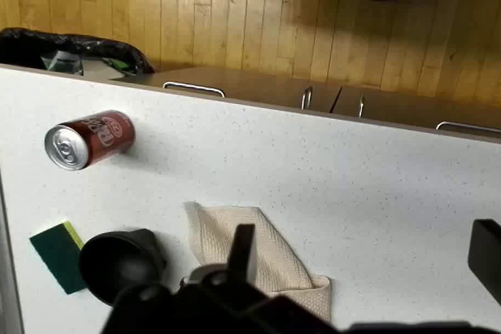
The maximum extent of the can is roughly 0.111 m.
The picture puts the cloth at a depth of 0.582 m.
The can is at a depth of 0.457 m.
